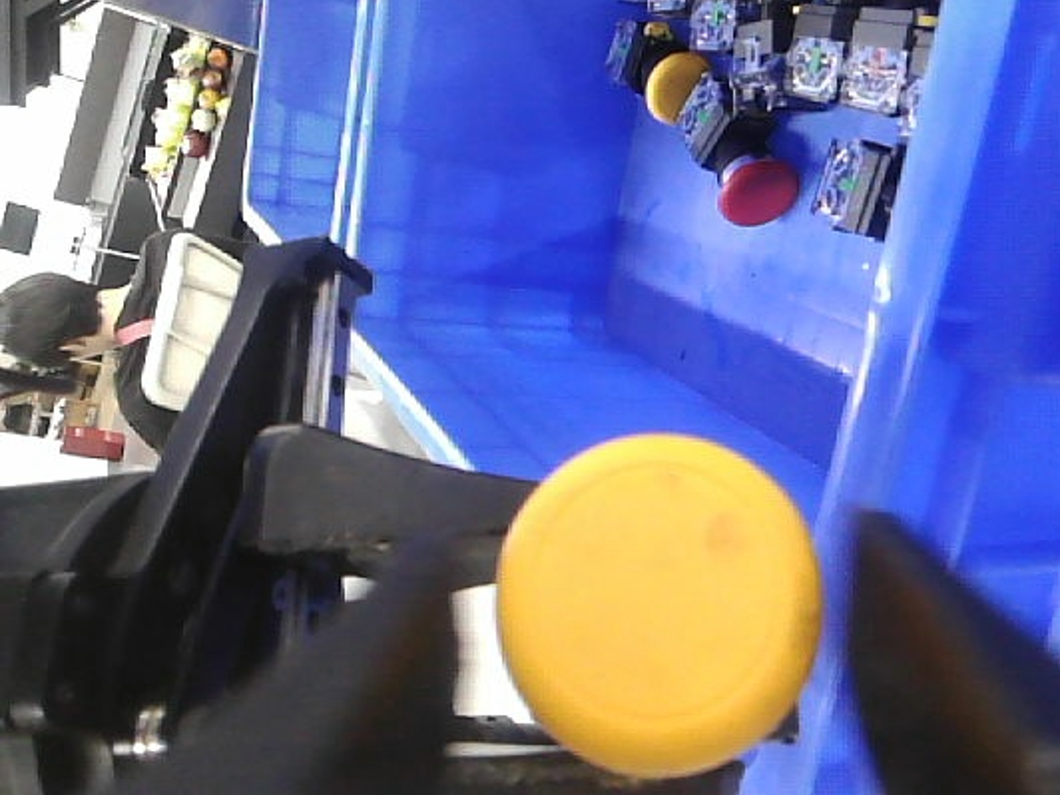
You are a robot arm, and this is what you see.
Vertical direction of the yellow button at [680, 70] from the yellow cap at [658, 582] in the frame: up
the yellow cap at [658, 582] is the destination; in depth from the camera, the yellow button goes closer
